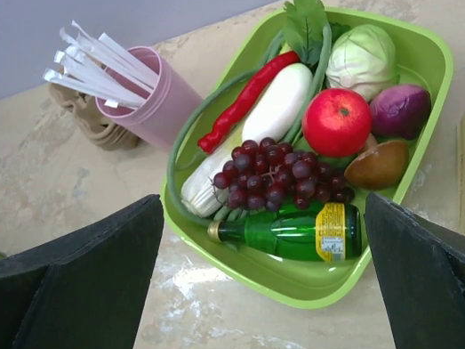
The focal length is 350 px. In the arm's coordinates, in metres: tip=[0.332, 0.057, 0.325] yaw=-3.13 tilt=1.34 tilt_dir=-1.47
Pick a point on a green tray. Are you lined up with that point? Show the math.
Green tray: at (303, 285)
Going straight down, the gripper lands at: (350, 273)
Offset right in the picture ≈ -0.063 m
Offset up in the picture ≈ -0.004 m
Picture right, in the arm's axes = (cos(yaw), sin(yaw)) = (cos(-3.13), sin(-3.13)) = (-1.000, -0.012)
Picture up, in the arm's axes = (-sin(yaw), cos(yaw)) = (0.012, -1.000)
Move = offset right × picture right + offset up × picture up = -0.063 × (-1.000, -0.012) + (-0.004) × (0.012, -1.000) = (0.063, 0.005) m
Goal = tip + move = (0.332, 0.057) + (0.063, 0.005) = (0.395, 0.062) m
Length of the move = √(0.063² + 0.005²) = 0.063 m
Lined up (within 0.02 m)? 0.063 ≥ 0.02, so no
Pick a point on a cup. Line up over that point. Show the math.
Cup: at (156, 122)
Going straight down, the gripper lands at: (350, 273)
Offset right in the picture ≈ -0.216 m
Offset up in the picture ≈ 0.188 m
Picture right, in the arm's axes = (cos(yaw), sin(yaw)) = (cos(-3.13), sin(-3.13)) = (-1.000, -0.012)
Picture up, in the arm's axes = (-sin(yaw), cos(yaw)) = (0.012, -1.000)
Move = offset right × picture right + offset up × picture up = -0.216 × (-1.000, -0.012) + 0.188 × (0.012, -1.000) = (0.218, -0.185) m
Goal = tip + move = (0.332, 0.057) + (0.218, -0.185) = (0.550, -0.128) m
Length of the move = √(0.218² + (-0.185)²) = 0.286 m
Lined up to begin with (within 0.02 m)? 0.286 ≥ 0.02, so no
